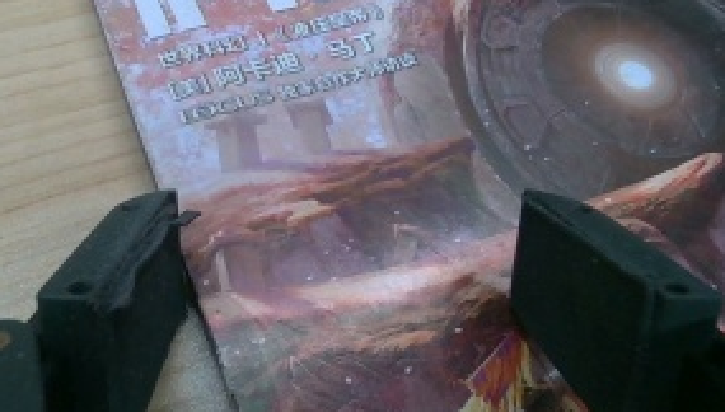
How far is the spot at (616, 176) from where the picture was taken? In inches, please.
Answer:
5.3 inches.
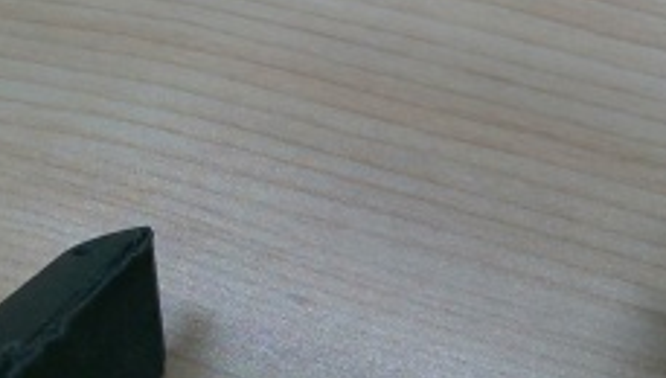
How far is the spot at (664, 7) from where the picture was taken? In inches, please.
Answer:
5.4 inches.
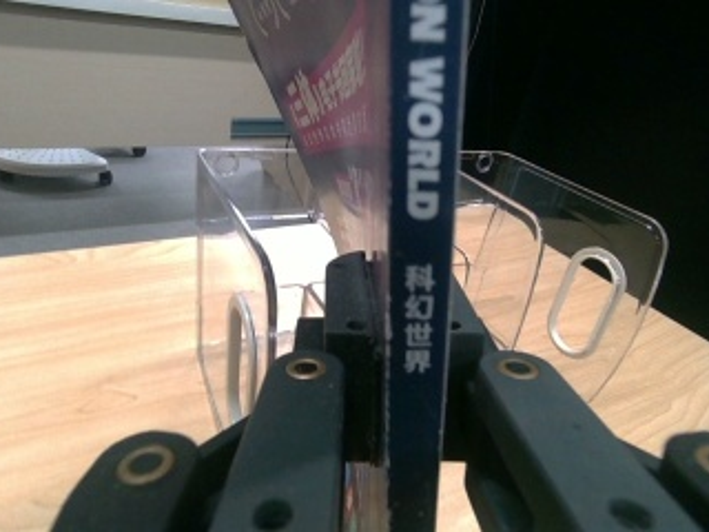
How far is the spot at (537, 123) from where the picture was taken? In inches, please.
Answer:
59.8 inches.
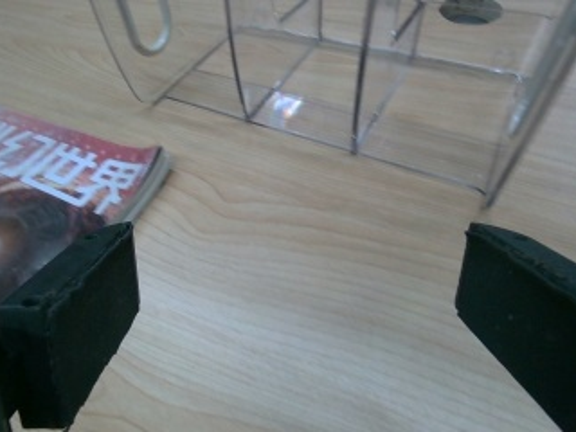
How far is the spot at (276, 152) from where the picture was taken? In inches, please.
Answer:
10.1 inches.
